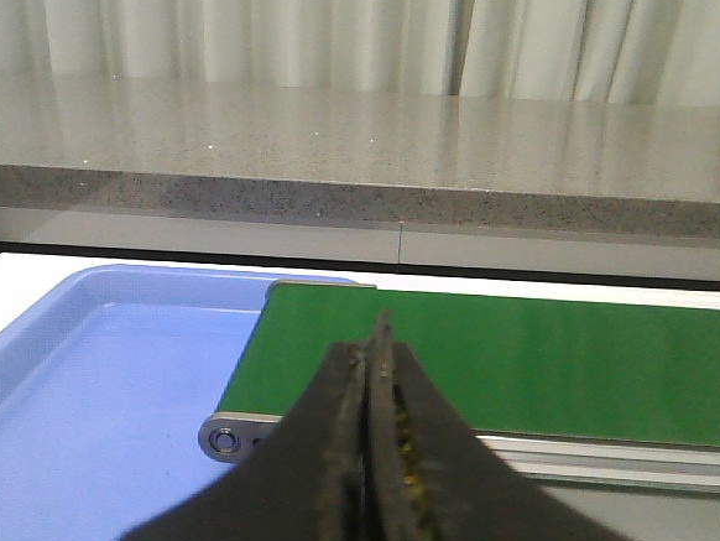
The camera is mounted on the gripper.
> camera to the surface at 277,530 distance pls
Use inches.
about 2.4in
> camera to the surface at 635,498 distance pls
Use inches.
about 13.2in
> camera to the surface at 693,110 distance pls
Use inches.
about 42.3in
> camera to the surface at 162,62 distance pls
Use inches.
about 45.6in
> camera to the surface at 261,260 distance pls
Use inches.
about 25.5in
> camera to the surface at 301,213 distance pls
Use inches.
about 24.1in
